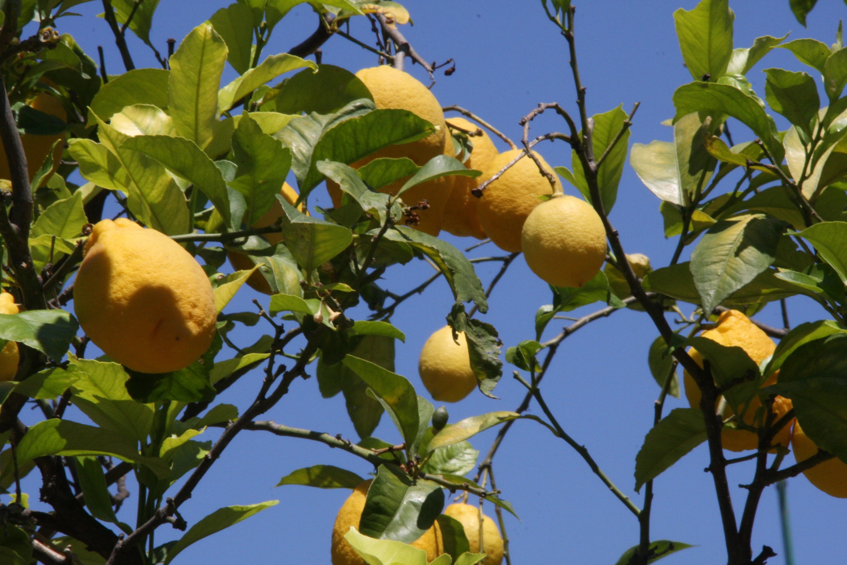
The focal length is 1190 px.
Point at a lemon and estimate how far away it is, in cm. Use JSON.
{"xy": [417, 151], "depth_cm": 75.3}
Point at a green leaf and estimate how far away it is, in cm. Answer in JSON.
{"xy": [81, 444], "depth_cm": 68.3}
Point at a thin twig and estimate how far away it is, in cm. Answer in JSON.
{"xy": [480, 123], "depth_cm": 87.7}
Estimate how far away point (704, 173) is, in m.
0.784
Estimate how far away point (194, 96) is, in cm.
66.9
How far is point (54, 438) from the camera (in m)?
0.677
